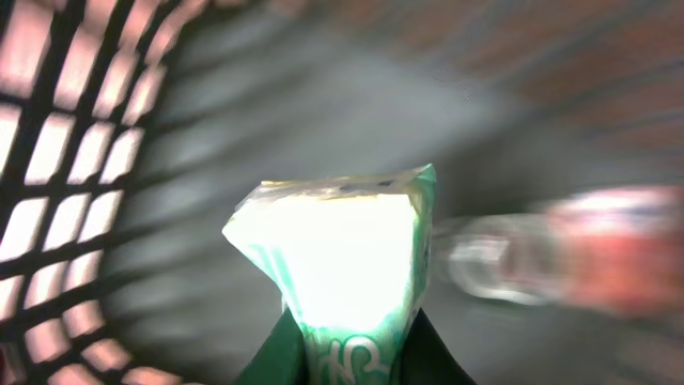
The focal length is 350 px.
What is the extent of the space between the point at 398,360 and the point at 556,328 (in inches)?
8.78

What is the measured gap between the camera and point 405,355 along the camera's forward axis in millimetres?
62

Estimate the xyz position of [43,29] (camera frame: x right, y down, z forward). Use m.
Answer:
(-0.109, -0.059, 0.124)

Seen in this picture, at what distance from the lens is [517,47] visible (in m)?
0.198

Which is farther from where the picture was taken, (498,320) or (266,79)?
(498,320)

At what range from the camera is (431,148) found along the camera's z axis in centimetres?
21.7

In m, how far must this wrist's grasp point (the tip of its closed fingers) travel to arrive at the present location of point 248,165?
0.139

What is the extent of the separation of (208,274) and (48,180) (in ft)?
0.318

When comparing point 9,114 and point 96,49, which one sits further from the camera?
point 96,49

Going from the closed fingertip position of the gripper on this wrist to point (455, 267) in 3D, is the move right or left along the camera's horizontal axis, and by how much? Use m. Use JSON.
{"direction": "right", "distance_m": 0.072}

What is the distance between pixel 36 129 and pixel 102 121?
0.102 ft

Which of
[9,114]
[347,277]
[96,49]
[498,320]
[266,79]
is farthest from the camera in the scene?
[498,320]

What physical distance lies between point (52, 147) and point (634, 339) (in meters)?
0.354

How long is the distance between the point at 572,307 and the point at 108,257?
29.3cm

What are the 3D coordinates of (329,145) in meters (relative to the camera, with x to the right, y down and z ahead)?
(-0.010, -0.029, 0.214)

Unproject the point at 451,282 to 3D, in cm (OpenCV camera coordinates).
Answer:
(6.9, 5.8, 22.4)

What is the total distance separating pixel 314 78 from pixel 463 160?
105mm

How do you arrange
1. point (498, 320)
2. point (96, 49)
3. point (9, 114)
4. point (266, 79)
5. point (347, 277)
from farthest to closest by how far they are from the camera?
point (498, 320)
point (266, 79)
point (96, 49)
point (9, 114)
point (347, 277)

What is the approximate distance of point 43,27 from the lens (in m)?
0.123

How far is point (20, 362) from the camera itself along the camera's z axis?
0.158 meters

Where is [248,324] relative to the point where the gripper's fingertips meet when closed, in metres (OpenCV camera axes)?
(-0.060, 0.049, 0.122)

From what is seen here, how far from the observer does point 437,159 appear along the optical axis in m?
0.218

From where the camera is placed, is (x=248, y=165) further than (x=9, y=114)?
Yes

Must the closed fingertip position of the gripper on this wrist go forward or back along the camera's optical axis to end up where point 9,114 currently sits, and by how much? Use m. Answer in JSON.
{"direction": "forward", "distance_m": 0.028}

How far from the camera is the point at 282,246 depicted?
7.0 centimetres

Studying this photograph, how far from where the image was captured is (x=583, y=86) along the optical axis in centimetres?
20.4

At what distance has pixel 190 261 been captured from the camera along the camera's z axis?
0.698 feet
